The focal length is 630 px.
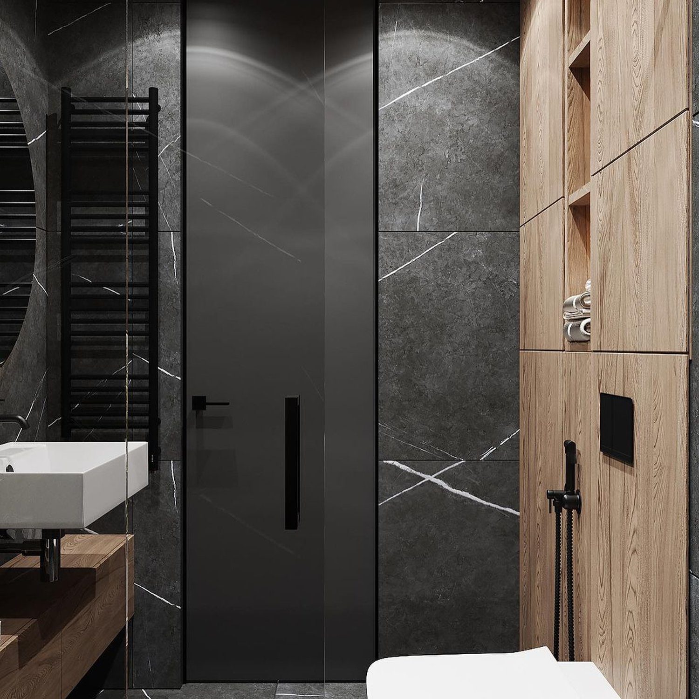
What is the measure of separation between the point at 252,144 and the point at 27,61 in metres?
0.62

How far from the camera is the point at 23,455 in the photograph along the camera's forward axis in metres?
1.27

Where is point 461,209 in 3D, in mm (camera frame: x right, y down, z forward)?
(409, -509, 2297)

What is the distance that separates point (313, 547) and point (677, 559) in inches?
38.9

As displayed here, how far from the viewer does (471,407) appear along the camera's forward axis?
2.30 metres

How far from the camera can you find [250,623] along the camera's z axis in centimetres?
176

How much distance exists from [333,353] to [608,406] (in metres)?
1.07

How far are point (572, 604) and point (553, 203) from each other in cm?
116

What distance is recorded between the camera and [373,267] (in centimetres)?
231

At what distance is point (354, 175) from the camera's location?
7.52 feet

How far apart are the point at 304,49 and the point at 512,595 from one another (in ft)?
6.41

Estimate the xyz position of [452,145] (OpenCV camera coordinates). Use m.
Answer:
(0.37, -0.74, 2.29)

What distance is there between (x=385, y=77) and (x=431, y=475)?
4.77 ft

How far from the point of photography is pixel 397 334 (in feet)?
7.54

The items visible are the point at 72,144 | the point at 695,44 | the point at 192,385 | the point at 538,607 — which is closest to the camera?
the point at 695,44

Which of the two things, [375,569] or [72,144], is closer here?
[72,144]

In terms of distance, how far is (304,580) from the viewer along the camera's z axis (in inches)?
71.5

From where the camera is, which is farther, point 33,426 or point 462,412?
point 462,412

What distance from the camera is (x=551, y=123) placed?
1930 mm

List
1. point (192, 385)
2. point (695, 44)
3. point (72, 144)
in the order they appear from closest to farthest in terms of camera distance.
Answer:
1. point (695, 44)
2. point (72, 144)
3. point (192, 385)

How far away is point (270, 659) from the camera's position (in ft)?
5.92

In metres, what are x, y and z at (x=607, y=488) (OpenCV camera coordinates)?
(0.62, 0.33, 1.50)

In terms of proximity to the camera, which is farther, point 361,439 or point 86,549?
point 361,439
